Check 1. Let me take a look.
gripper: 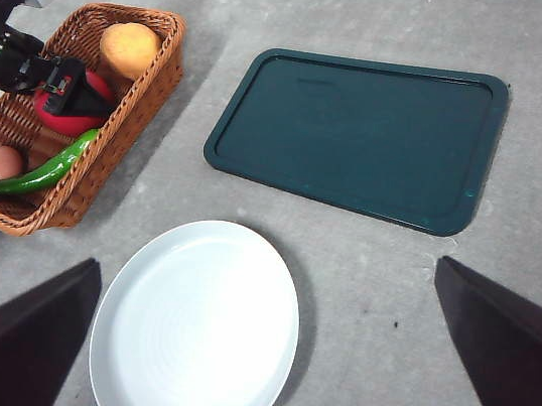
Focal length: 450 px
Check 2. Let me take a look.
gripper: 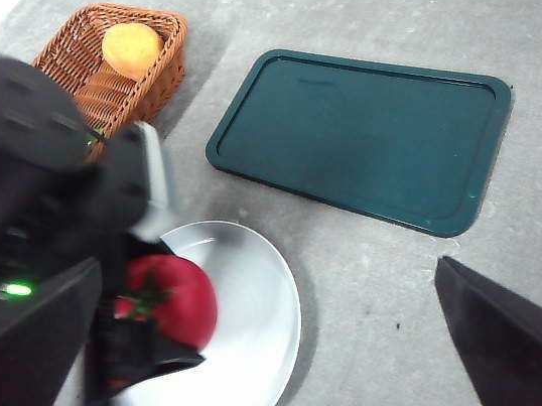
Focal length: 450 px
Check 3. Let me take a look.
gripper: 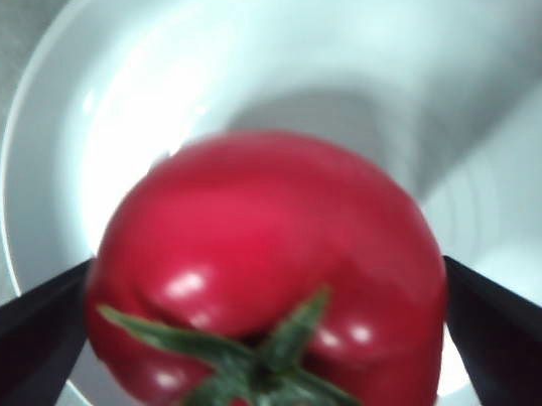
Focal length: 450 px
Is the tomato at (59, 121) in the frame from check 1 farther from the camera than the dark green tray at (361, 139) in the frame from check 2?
yep
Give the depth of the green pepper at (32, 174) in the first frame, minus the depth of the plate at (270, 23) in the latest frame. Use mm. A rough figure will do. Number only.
363
